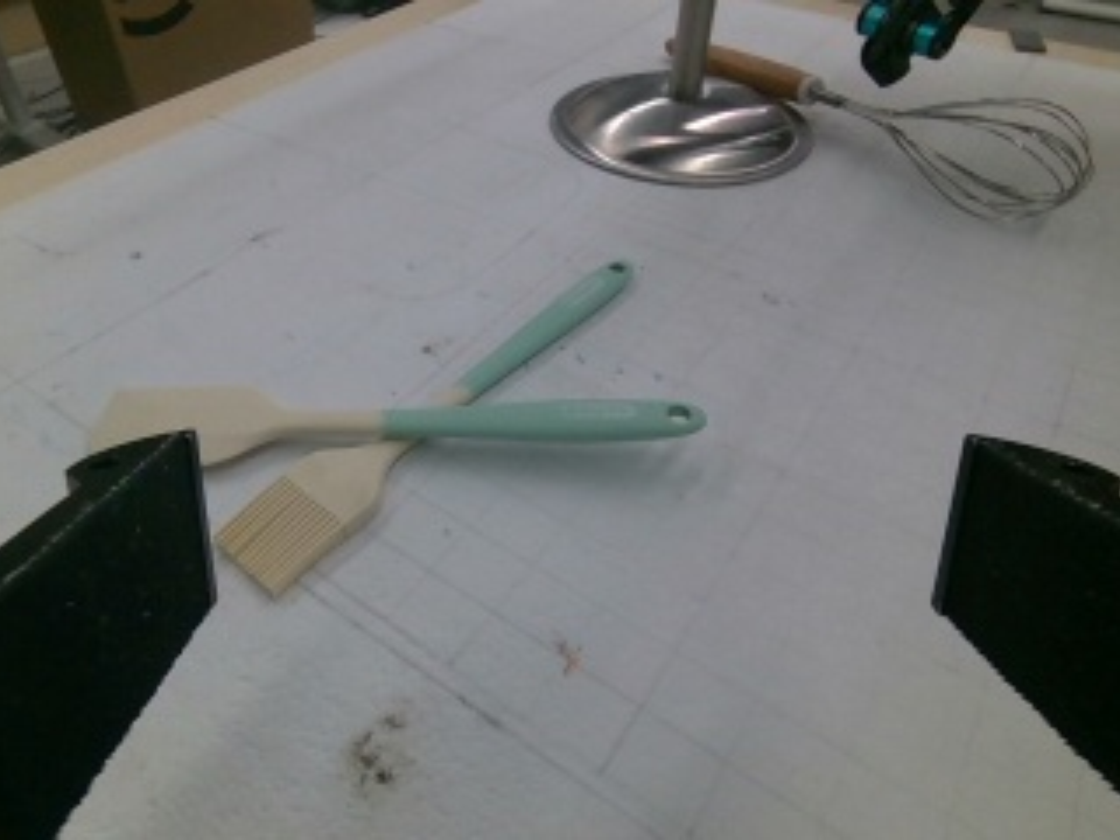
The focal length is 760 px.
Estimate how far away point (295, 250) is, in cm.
35.0
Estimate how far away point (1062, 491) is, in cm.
8.0
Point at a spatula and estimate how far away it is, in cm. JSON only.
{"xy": [236, 418], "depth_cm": 27.3}
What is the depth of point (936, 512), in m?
0.24
